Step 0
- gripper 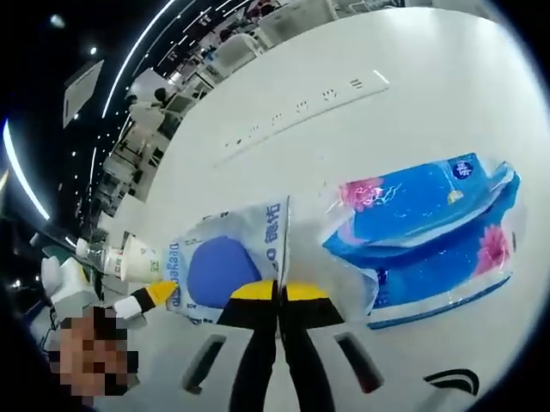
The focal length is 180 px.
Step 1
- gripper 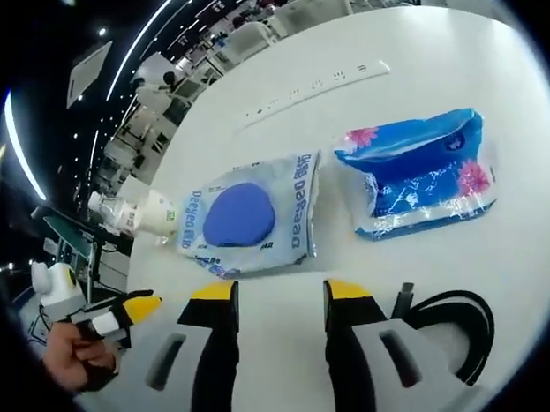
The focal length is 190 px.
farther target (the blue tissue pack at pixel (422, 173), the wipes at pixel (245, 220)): the wipes
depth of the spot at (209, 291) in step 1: 3.5 in
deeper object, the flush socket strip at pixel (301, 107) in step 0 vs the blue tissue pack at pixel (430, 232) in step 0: the flush socket strip
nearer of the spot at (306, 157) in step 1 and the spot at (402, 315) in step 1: the spot at (402, 315) in step 1
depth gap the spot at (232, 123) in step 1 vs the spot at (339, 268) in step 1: 8.7 in
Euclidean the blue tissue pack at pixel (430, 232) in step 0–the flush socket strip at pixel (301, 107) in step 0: 8.9 in
